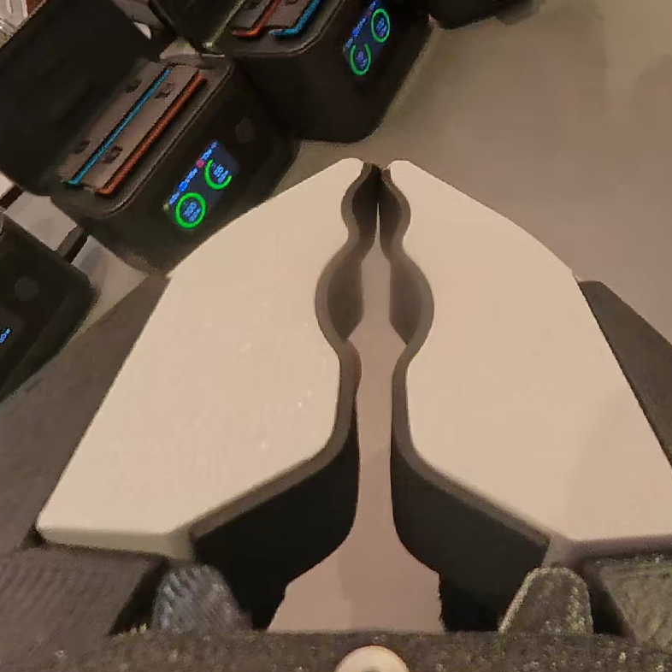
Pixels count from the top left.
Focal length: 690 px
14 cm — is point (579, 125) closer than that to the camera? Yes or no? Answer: no
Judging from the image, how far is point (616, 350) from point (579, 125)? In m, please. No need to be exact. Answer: 0.16 m
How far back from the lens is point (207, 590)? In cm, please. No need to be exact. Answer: 6 cm
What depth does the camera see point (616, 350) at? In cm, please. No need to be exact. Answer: 8 cm
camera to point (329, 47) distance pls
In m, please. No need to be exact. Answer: 0.23 m
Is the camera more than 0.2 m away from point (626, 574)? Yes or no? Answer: no
